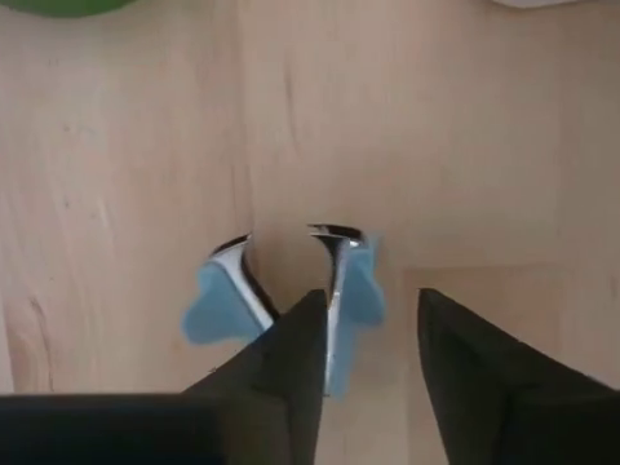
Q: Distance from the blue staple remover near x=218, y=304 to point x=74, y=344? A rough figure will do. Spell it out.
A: seventy-one millimetres
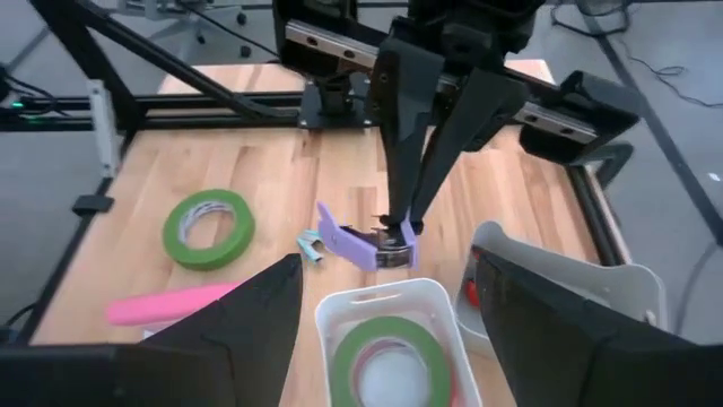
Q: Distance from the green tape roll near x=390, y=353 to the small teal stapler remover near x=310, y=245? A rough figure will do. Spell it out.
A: one hundred seventy-two millimetres
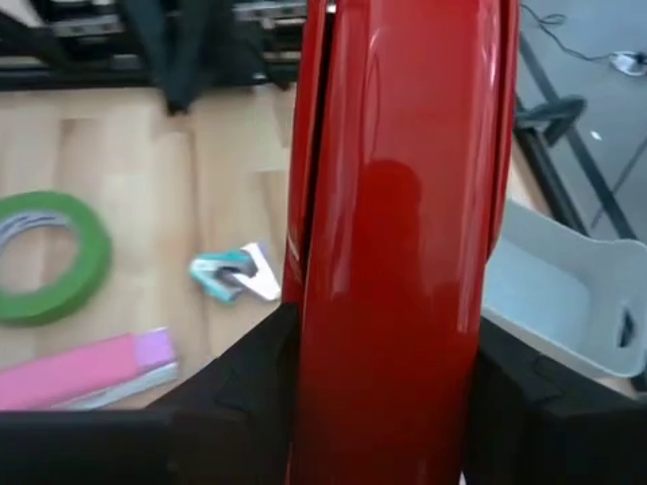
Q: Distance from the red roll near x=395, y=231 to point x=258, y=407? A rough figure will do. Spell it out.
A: thirty-four millimetres
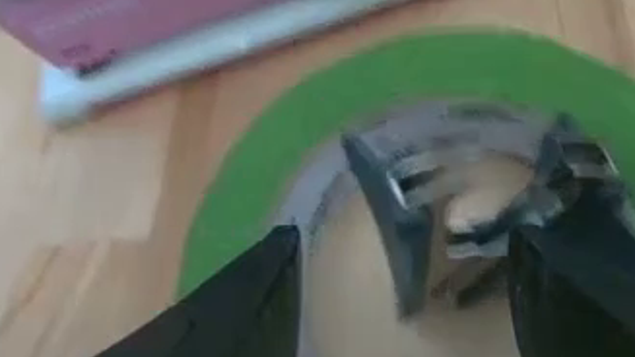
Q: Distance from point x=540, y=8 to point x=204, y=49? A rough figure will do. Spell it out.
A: one hundred three millimetres
